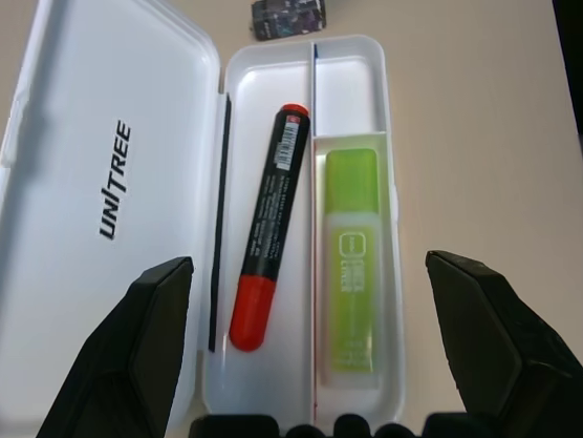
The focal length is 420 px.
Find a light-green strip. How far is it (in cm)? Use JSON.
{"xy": [352, 264], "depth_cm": 18.5}
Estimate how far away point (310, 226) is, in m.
0.201
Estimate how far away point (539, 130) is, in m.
0.206
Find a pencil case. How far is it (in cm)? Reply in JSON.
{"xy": [102, 210], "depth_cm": 16.5}
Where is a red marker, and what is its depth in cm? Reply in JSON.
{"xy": [266, 230], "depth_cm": 19.2}
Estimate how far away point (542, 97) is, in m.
0.211
